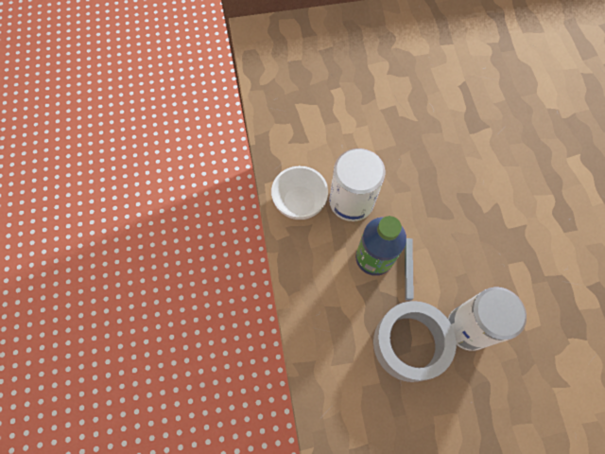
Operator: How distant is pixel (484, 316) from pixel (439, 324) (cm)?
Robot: 8.2 cm
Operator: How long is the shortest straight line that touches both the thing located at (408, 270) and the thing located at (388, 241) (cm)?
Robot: 1.7 cm
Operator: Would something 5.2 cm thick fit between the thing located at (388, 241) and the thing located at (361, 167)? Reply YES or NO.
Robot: NO
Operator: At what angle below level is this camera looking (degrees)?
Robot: 68°
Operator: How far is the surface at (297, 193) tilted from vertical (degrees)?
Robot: 90°
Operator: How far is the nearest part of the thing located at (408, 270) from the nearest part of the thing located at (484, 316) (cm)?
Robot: 5.8 cm
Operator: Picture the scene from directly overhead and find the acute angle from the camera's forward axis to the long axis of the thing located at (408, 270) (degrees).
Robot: 3°
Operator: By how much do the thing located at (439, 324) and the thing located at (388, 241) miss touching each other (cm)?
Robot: 5.7 cm
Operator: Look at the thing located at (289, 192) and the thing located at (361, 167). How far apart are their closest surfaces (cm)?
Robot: 0.4 cm
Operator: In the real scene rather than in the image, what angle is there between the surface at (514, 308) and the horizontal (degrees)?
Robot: 0°
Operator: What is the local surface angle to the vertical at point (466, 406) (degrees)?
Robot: 90°
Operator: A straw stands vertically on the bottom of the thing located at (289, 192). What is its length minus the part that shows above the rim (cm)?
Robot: 3.5 cm
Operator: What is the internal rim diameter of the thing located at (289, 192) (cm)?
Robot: 8.2 cm
